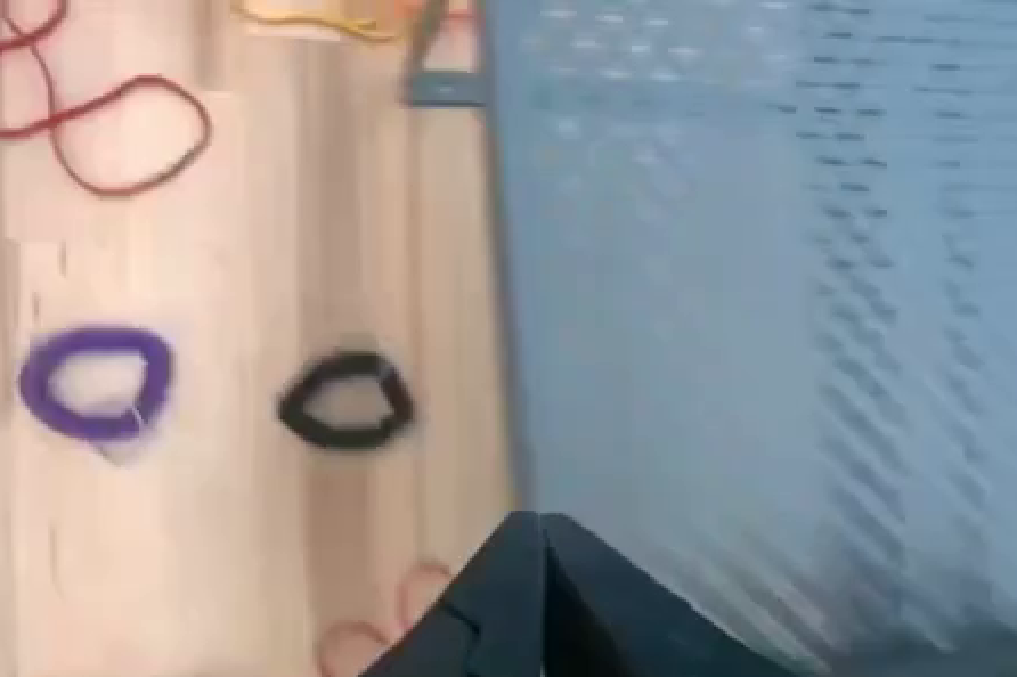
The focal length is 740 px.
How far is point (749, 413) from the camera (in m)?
0.206
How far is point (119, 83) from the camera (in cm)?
29.7
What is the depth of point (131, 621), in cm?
29.2
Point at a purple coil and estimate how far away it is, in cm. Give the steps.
Pixel: (87, 340)
Opposite edges: (19, 384), (169, 384)
Apparent size = 169 - 19 = 150 px
Actual size: about 5.5 cm
Depth = focal length * actual size / apparent size = 740 * 5.5 / 150 = 27.1 cm
